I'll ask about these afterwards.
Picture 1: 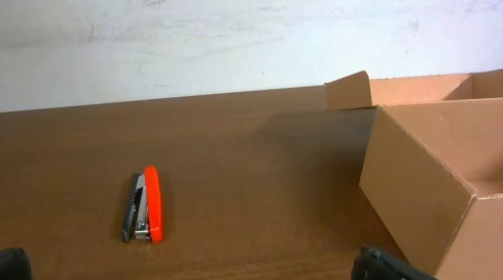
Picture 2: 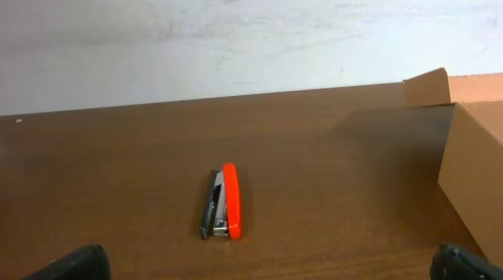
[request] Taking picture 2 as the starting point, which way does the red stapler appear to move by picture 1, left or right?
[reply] Left.
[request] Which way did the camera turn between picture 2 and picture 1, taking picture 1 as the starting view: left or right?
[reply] Left.
